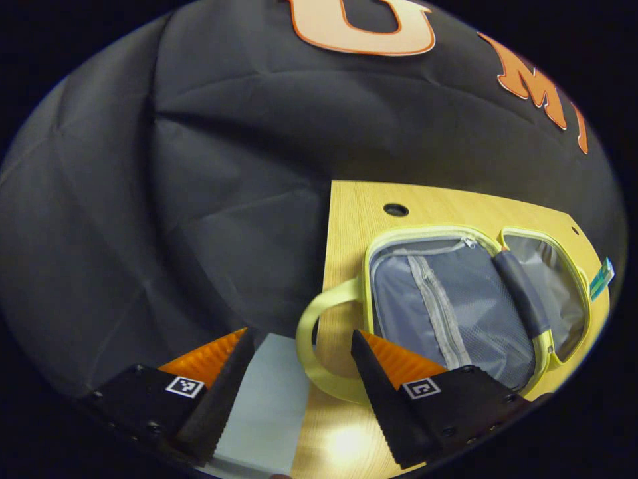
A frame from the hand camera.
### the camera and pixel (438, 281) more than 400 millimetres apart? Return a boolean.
false

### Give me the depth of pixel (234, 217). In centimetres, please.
Close to 46.7 centimetres.

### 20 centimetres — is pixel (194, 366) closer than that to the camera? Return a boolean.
true

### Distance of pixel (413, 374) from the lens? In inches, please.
Its depth is about 3.1 inches.

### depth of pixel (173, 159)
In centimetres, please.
Somewhere near 35.2 centimetres.

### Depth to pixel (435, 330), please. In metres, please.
Roughly 0.195 metres.

